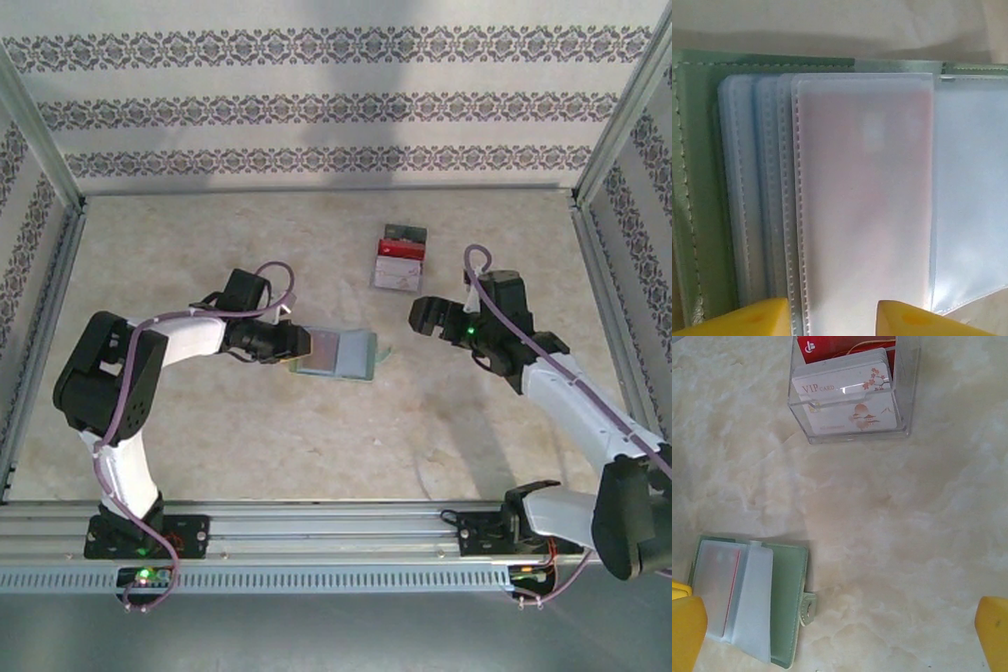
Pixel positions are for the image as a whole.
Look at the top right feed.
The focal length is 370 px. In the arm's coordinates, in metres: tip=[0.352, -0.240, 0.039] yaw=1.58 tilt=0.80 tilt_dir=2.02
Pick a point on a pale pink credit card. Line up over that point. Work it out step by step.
Pale pink credit card: at (861, 207)
Spot straight below the gripper: (819, 310)
Offset right in the picture ≈ 0.013 m
Offset up in the picture ≈ 0.025 m
Picture right, in the arm's axes = (cos(yaw), sin(yaw)) = (cos(1.58), sin(1.58)) = (-0.009, 1.000)
Picture up, in the arm's axes = (-sin(yaw), cos(yaw)) = (-1.000, -0.009)
Move = offset right × picture right + offset up × picture up = 0.013 × (-0.009, 1.000) + 0.025 × (-1.000, -0.009) = (-0.025, 0.013) m
Goal = tip + move = (0.352, -0.240) + (-0.025, 0.013) = (0.327, -0.227) m
Distance to move = √((-0.025)² + 0.013²) = 0.028 m
Already lined up (within 0.02 m)? 0.028 ≥ 0.02, so no
